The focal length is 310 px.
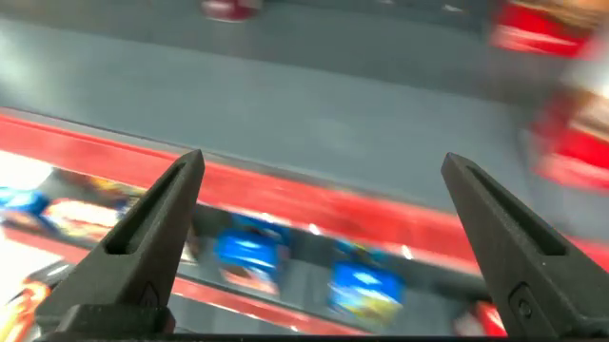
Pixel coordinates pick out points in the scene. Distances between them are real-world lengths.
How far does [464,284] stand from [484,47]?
42.0cm

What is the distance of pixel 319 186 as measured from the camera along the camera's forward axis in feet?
0.844

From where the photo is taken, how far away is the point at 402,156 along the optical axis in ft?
0.900

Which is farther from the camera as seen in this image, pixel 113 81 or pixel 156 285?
pixel 113 81

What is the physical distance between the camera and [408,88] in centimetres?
33.8

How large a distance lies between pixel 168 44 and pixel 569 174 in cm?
44.5

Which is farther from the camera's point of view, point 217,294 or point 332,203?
point 217,294

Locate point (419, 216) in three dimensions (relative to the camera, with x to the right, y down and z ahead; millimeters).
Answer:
(93, 37, 247)

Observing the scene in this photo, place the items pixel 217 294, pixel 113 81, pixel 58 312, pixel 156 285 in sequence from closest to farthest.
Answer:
pixel 58 312 < pixel 156 285 < pixel 113 81 < pixel 217 294

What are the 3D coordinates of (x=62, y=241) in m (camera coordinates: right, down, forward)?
(-0.505, 0.151, 0.653)

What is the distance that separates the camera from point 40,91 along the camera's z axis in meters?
0.331

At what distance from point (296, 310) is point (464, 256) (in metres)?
0.368

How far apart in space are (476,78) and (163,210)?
0.365 m

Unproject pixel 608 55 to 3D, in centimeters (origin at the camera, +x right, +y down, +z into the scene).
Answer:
(20.9, -7.8, 21.2)

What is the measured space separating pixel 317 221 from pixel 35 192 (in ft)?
2.126

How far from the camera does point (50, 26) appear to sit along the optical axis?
41.5 centimetres

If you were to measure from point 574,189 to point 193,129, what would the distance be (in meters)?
0.335

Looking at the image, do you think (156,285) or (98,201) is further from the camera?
(98,201)

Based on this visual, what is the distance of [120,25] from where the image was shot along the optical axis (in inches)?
16.77

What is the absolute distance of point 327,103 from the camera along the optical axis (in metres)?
0.328

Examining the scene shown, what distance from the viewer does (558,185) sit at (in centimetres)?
25.1

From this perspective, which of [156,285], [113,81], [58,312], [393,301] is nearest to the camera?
[58,312]

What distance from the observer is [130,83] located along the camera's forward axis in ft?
1.141
